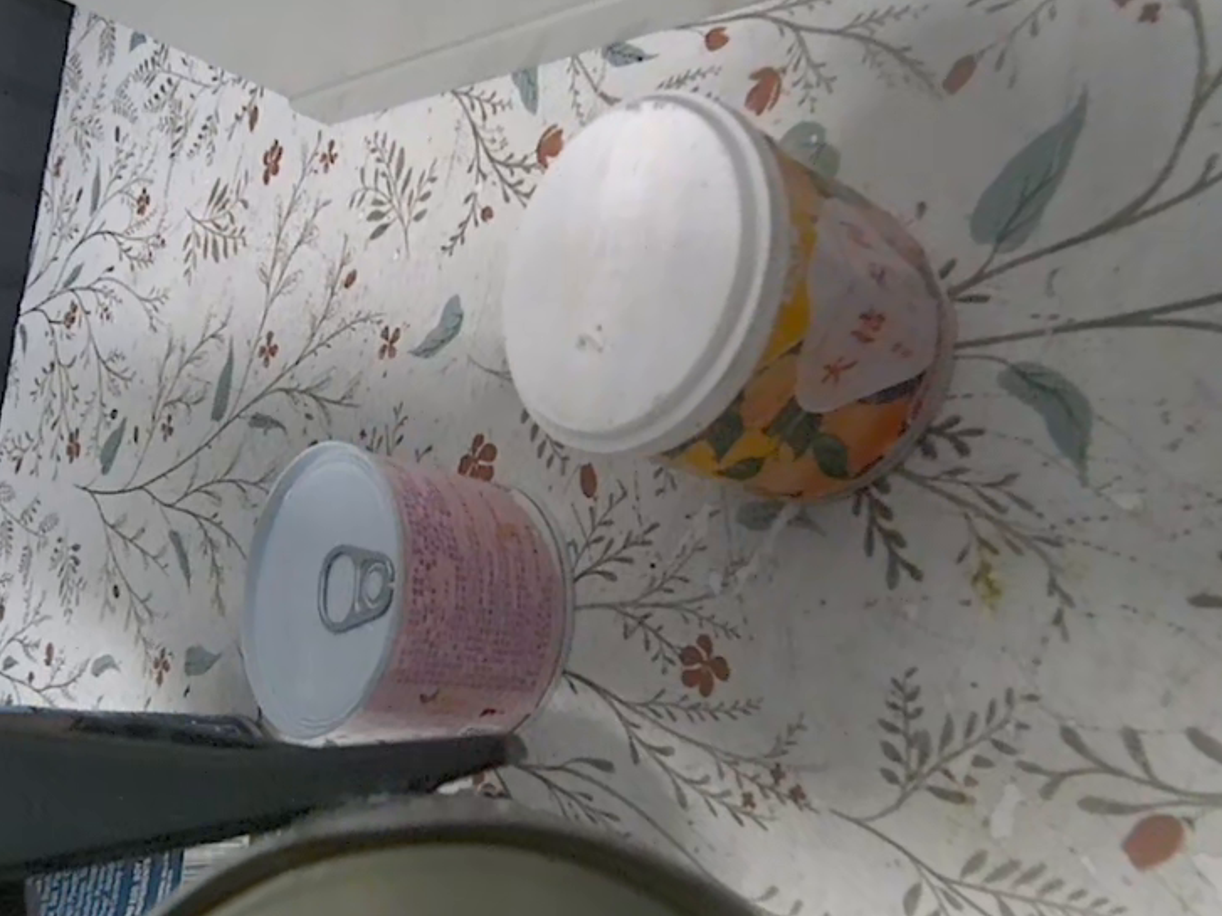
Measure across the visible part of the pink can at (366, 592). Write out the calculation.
Actual size ≈ 9.2 cm
Opposite edges: (246, 592), (568, 592)
Apparent size = 568 - 246 = 322 px
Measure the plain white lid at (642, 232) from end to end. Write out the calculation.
Actual size ≈ 6.3 cm
Opposite edges: (642, 98), (642, 451)
Apparent size = 451 - 98 = 353 px
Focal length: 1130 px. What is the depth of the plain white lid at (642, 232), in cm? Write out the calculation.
Distance from the camera = focal length · actual size / apparent size = 1130 · 6.3 / 353 = 20.2 cm
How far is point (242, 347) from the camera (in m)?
0.48
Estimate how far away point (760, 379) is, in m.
0.21
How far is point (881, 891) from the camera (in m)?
0.24
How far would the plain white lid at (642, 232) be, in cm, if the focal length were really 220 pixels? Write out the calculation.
Distance from the camera = focal length · actual size / apparent size = 220 · 6.3 / 353 = 3.9 cm
